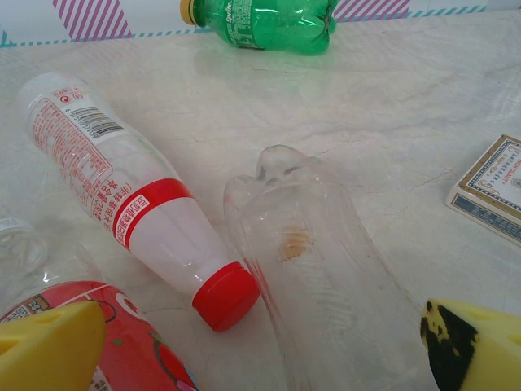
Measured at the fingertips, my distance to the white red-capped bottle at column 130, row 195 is 10.3 cm.
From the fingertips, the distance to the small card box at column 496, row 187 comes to 16.2 cm.
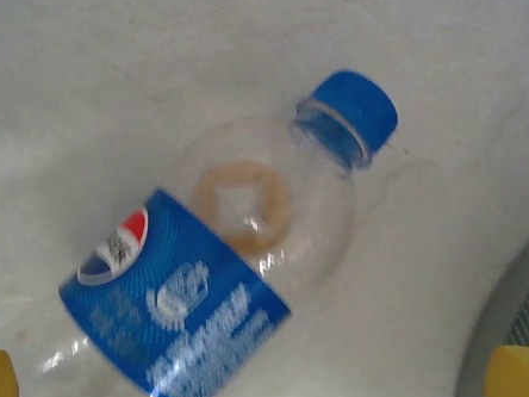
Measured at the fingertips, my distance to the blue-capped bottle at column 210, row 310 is 3.0 cm.
